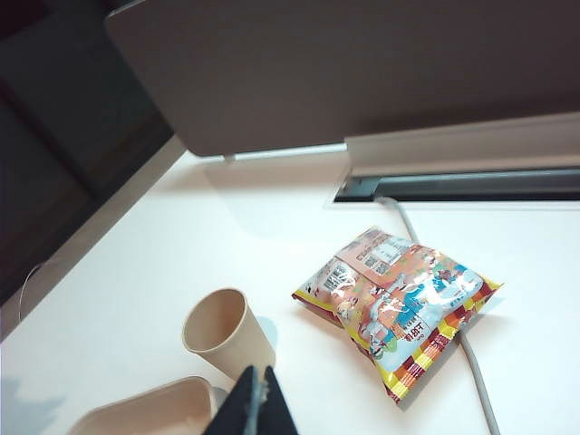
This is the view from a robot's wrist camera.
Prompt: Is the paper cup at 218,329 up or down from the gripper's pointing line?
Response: Down

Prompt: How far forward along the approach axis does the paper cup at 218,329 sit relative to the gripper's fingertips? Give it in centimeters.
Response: 25.8 cm

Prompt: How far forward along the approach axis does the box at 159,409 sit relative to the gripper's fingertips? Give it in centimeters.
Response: 20.8 cm

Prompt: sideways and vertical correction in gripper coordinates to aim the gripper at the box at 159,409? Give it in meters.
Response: 0.143 m to the left and 0.331 m down

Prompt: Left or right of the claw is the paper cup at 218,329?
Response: Left

